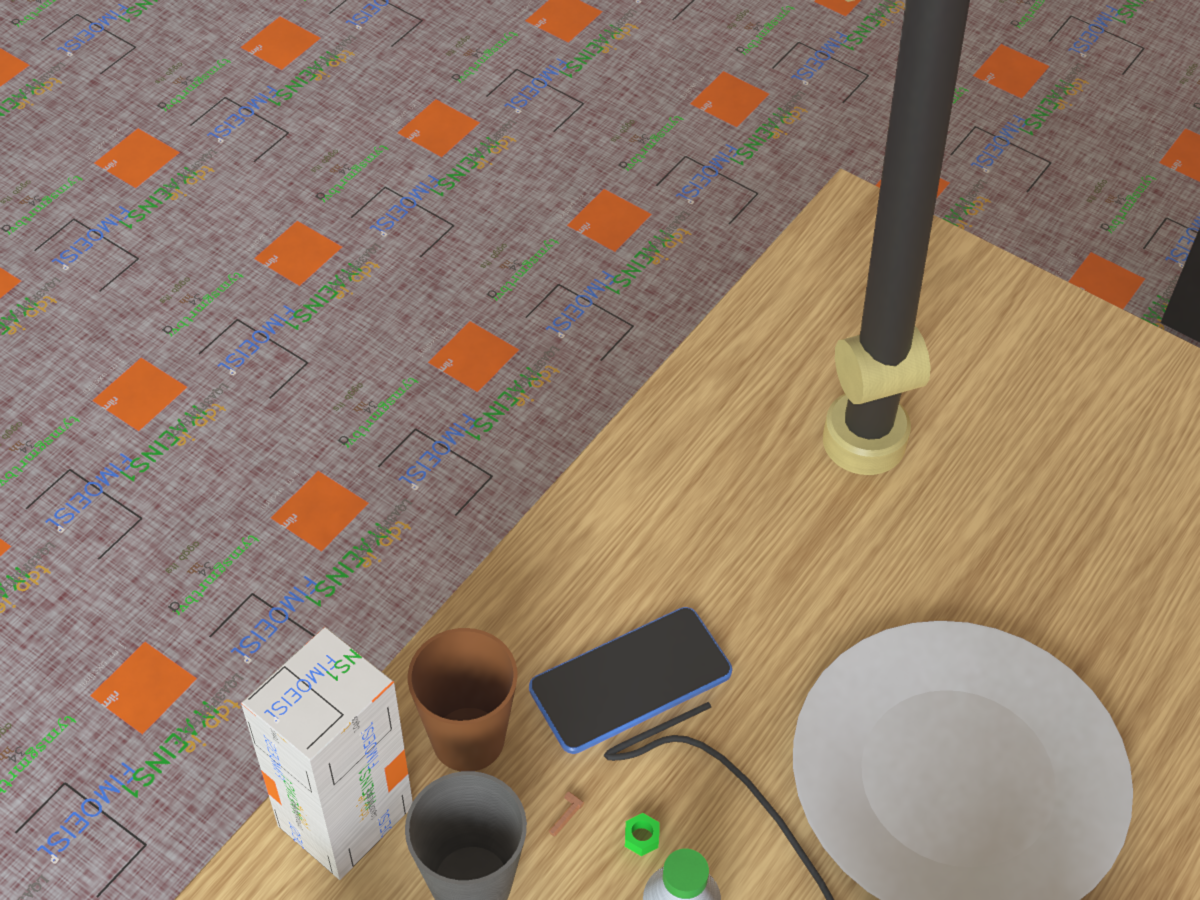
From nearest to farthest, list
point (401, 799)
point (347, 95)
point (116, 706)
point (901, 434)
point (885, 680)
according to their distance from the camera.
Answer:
point (401, 799) → point (885, 680) → point (901, 434) → point (116, 706) → point (347, 95)

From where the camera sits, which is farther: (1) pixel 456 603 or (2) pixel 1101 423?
(2) pixel 1101 423

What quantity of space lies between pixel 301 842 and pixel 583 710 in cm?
24.0

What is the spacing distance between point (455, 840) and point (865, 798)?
0.316 m

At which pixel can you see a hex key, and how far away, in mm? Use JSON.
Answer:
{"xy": [567, 813], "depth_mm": 1377}

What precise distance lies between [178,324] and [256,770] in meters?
0.721

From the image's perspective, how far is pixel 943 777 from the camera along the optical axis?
1.402 m

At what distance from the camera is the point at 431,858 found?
4.370ft

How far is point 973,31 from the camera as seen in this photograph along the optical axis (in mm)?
2968

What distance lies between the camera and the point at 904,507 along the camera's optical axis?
1557mm

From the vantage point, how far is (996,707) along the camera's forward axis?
1439 mm

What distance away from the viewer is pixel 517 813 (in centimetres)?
128.5

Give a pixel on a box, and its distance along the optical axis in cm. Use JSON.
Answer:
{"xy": [331, 751], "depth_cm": 120.7}

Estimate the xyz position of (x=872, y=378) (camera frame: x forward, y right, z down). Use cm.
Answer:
(147.6, 22.3, -5.9)

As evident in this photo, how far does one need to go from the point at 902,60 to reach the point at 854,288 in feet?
1.506

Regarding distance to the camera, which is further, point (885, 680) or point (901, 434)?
point (901, 434)

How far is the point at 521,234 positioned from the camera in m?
2.683

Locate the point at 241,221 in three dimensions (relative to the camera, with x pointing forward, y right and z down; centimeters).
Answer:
(268.9, -53.5, -34.1)

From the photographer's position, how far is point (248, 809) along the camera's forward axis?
6.989 feet
